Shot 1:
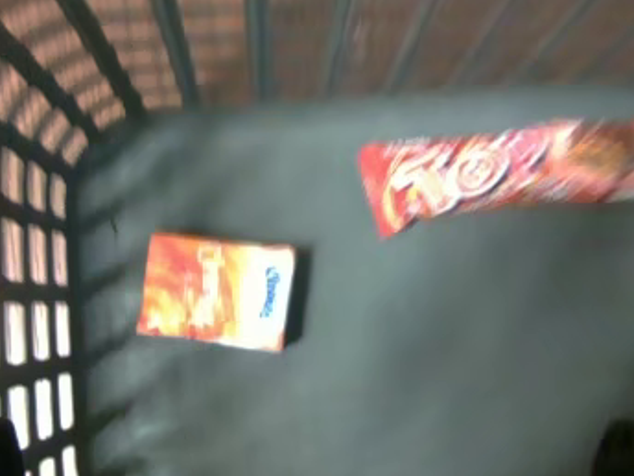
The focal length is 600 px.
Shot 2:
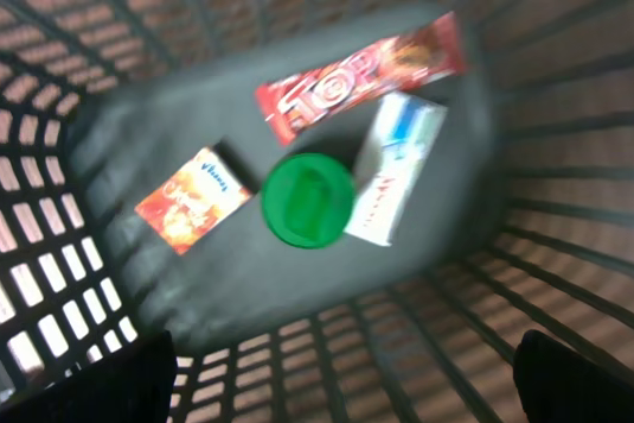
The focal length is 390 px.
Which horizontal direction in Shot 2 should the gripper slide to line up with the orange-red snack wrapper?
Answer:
left
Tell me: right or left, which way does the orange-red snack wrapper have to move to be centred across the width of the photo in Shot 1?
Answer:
left
